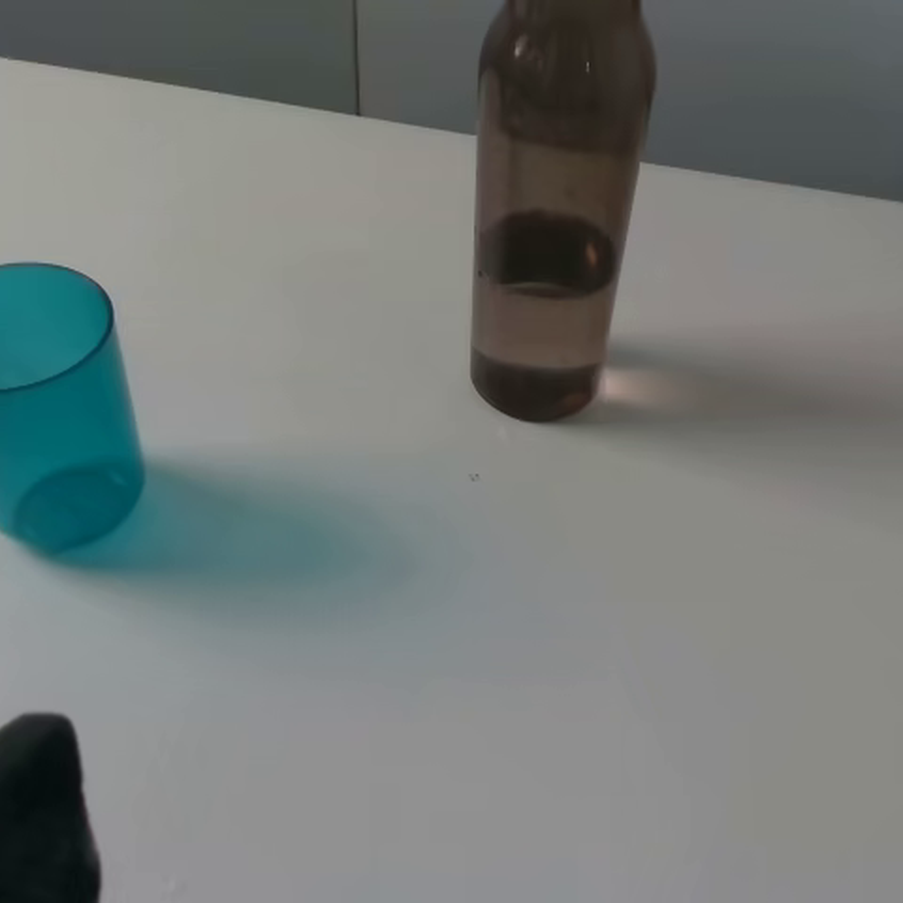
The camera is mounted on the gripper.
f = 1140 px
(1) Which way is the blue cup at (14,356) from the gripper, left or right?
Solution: left
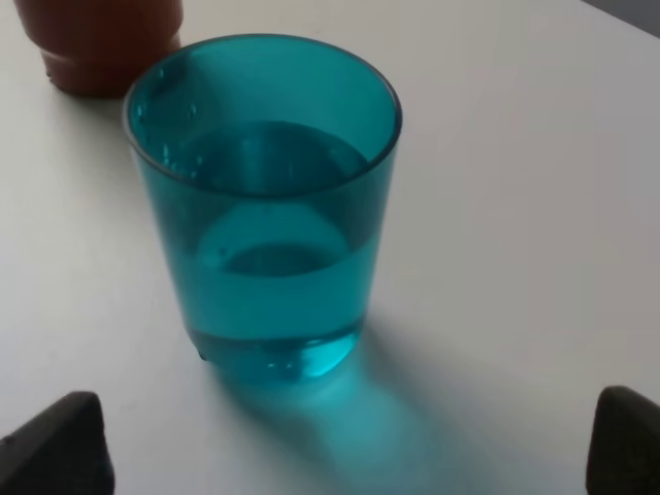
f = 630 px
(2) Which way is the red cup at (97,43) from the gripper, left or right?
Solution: left
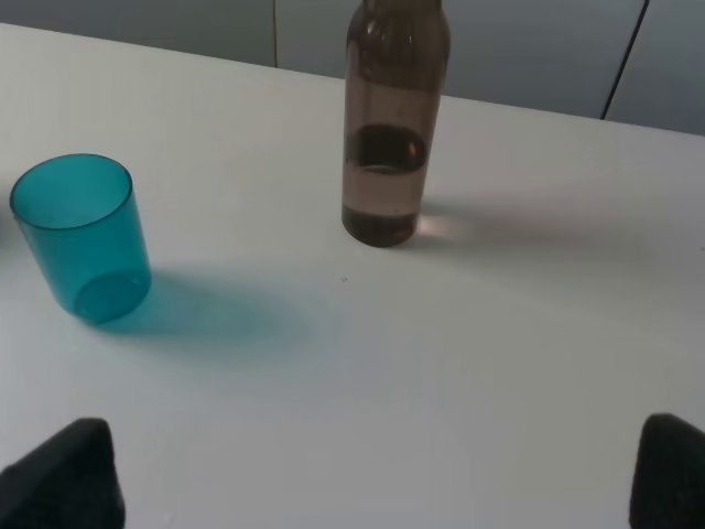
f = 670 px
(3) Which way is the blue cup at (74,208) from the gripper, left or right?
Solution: left
